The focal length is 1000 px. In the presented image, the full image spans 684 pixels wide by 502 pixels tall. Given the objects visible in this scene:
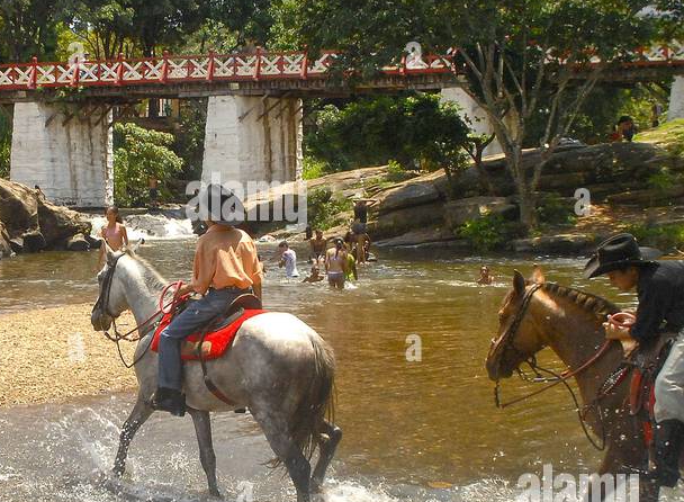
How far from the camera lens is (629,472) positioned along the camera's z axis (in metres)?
7.58

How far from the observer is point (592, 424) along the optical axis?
26.0 ft

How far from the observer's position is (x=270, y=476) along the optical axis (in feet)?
32.4

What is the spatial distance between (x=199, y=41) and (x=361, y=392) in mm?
53699

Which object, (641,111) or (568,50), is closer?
(568,50)

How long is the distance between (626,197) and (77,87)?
83.7ft

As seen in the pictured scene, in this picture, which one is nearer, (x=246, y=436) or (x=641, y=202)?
(x=246, y=436)

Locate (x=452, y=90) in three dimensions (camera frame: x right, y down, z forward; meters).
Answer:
(5.91, -8.66, 54.96)

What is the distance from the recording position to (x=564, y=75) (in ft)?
118

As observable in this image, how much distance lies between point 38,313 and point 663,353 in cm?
1501

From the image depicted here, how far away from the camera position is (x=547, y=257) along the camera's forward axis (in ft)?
110

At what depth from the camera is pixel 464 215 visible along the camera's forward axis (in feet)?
125

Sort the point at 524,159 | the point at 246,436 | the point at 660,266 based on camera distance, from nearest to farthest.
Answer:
the point at 660,266 < the point at 246,436 < the point at 524,159

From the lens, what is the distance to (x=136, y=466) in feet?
33.1

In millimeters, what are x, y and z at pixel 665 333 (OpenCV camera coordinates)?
(2280, 588, 7359)

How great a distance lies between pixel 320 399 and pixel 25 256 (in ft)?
93.6

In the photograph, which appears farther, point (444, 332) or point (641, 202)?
point (641, 202)

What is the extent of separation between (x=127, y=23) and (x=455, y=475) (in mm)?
54202

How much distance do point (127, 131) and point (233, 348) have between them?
174 ft

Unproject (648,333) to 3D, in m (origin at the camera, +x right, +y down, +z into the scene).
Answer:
(2.14, 0.58, 7.28)

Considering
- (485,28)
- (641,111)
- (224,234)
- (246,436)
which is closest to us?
(224,234)

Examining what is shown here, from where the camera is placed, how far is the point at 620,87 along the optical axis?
45734 millimetres

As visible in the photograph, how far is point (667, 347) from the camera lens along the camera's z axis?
7332 mm
